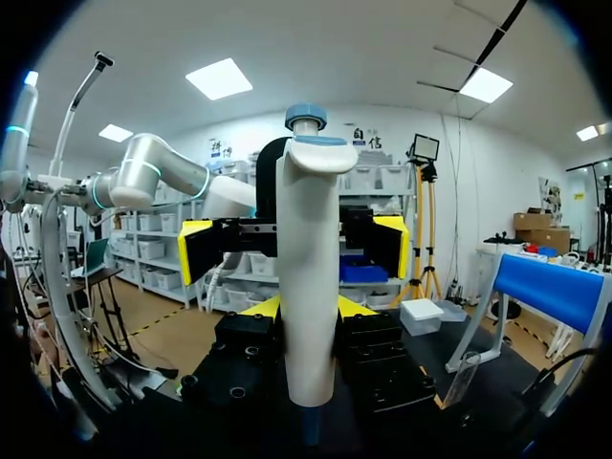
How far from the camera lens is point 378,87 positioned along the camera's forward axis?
1.86 m

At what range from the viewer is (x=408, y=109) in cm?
219.1

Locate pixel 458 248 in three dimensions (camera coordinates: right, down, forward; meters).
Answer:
(1.941, 0.324, 2.110)

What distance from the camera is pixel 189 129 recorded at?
2.67 metres

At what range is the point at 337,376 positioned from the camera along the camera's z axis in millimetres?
339

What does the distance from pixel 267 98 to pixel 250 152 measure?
0.76m

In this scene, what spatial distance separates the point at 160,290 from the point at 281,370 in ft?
9.38

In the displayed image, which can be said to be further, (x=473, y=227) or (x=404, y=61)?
(x=473, y=227)

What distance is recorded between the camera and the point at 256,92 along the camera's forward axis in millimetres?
2003

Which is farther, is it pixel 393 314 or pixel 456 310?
pixel 393 314

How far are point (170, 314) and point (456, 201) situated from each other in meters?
3.83

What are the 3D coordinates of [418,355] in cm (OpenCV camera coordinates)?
(26.8, 32.7, 36.8)

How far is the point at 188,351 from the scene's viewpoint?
123.2 centimetres

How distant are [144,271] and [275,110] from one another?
3131 millimetres

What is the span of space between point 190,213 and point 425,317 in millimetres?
2670

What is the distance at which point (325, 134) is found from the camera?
235.7 cm

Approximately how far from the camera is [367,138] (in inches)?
89.74

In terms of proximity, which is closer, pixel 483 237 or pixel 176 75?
pixel 176 75

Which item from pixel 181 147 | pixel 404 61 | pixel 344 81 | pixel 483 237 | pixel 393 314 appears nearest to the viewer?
pixel 393 314

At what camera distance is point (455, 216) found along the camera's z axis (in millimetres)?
2106

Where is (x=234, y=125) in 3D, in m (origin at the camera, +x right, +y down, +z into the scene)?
(-1.103, -1.426, 2.557)

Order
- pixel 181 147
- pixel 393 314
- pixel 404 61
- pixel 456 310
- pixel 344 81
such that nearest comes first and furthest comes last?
pixel 456 310 < pixel 393 314 < pixel 404 61 < pixel 344 81 < pixel 181 147

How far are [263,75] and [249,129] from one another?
944 mm
